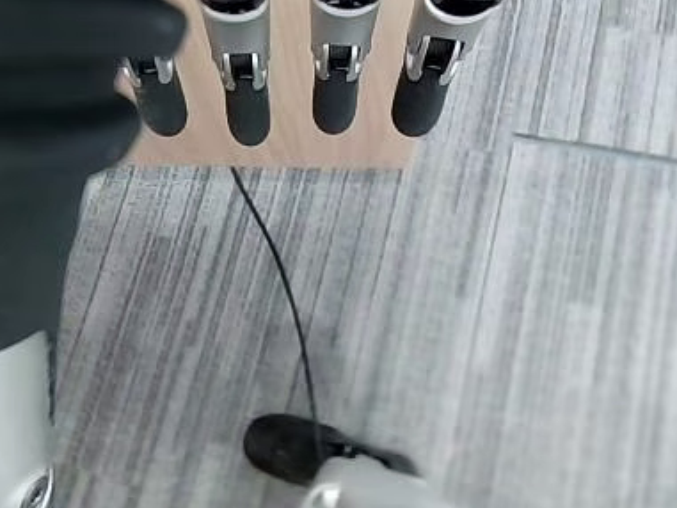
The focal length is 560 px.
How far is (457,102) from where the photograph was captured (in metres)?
0.69

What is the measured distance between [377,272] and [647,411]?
11.42 inches

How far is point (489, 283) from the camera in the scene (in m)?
0.65

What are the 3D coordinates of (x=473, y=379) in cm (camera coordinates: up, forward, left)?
(-13.0, 62.4, -13.6)

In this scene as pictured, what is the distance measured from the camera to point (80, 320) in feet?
2.03

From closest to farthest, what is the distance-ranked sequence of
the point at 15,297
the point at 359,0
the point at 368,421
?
the point at 15,297, the point at 359,0, the point at 368,421

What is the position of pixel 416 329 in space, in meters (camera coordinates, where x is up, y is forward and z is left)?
(-0.081, 0.632, -0.081)

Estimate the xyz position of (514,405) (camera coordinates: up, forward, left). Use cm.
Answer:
(-15.5, 62.1, -17.4)

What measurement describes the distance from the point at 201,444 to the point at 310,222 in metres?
0.28

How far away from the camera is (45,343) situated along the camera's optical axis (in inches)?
3.08

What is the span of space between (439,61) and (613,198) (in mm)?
568

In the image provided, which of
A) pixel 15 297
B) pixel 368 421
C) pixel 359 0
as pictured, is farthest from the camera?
pixel 368 421

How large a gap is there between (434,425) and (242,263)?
10.46 inches

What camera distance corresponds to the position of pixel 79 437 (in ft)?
1.93

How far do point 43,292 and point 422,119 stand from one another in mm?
150

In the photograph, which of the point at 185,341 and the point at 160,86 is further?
the point at 185,341

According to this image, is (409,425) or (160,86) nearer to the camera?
(160,86)

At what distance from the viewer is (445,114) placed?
0.68 m

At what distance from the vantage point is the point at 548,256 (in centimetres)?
65.4

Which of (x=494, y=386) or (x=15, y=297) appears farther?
(x=494, y=386)

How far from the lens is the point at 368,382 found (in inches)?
24.34

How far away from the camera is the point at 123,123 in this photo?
65mm

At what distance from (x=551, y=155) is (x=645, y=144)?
0.312 ft
